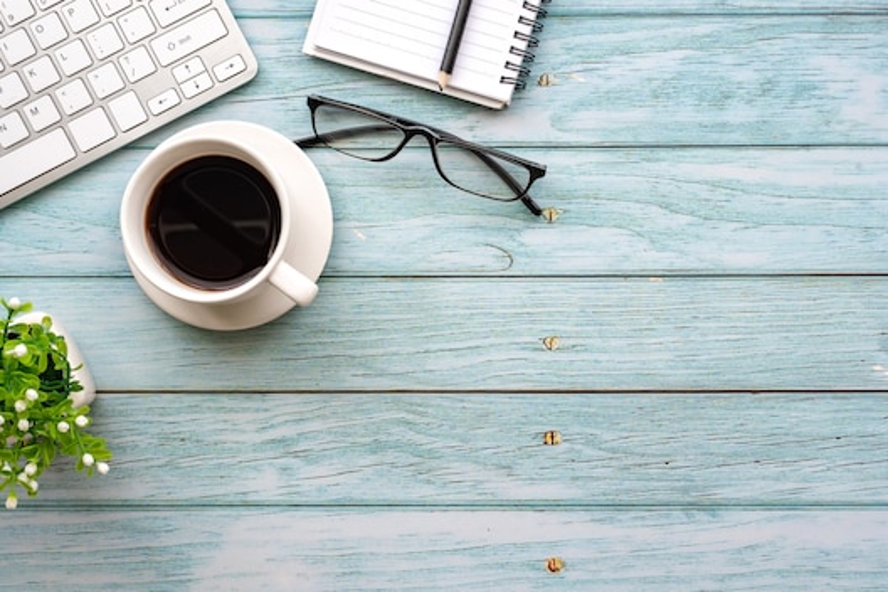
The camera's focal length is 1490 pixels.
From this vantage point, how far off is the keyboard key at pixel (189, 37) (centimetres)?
Estimated at 81.1 centimetres.

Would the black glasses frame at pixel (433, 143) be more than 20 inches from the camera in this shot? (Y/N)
Y

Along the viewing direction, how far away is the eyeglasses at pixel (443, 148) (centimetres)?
Somewhere near 83.1 centimetres.

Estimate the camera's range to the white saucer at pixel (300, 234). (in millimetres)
815 millimetres or so.

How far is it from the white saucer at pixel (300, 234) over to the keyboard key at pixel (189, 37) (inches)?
They're about 4.8 inches apart.

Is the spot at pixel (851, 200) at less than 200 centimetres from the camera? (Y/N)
Y

